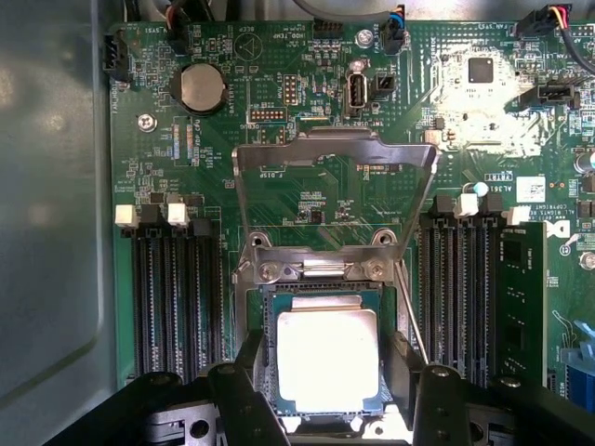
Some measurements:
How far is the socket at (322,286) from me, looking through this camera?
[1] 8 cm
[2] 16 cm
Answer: 2
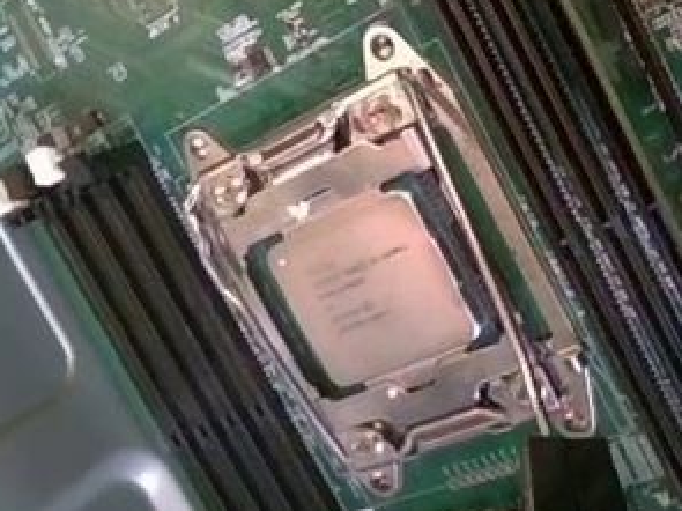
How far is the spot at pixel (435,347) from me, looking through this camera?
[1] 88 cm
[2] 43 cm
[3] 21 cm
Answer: 3
